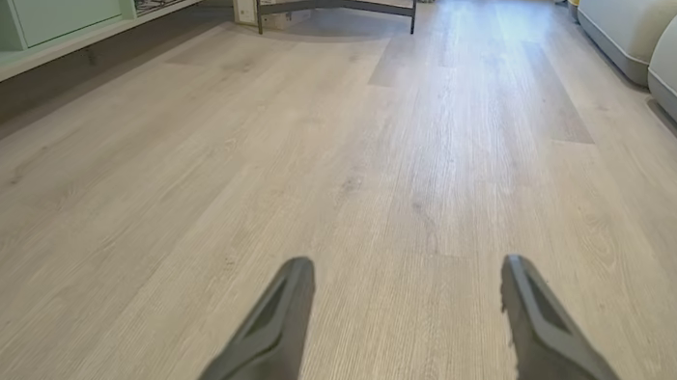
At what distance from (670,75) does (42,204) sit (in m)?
1.740

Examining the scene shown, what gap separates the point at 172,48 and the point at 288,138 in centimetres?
94.2

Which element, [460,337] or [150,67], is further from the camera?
[150,67]

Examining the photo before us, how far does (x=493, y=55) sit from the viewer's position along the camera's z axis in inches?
80.51

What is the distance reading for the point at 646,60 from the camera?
64.35 inches

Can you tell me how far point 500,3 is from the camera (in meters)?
3.083

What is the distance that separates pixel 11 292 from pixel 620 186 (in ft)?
4.118

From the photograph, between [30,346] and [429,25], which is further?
[429,25]

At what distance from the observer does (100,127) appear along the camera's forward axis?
135.8 centimetres

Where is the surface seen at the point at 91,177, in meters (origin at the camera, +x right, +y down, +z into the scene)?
(-0.539, -0.025, 1.137)

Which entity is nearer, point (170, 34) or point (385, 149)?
point (385, 149)

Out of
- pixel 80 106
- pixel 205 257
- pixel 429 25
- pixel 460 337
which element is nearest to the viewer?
pixel 460 337

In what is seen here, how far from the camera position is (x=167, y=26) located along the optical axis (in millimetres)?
2248

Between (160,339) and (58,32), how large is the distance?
1.025 meters

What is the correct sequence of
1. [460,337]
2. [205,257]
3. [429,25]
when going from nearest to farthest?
[460,337], [205,257], [429,25]

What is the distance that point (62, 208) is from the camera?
103.2 centimetres

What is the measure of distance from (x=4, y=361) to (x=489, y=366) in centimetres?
68.0

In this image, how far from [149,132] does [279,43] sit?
2.957ft

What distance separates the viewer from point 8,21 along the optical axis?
1.246 meters

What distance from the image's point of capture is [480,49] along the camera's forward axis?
212.1cm

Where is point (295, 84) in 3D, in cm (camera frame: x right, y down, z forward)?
(-14.3, -35.7, 166.3)

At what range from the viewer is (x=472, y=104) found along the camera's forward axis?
1531mm

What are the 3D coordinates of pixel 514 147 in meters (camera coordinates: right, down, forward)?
(0.487, -0.122, 1.267)
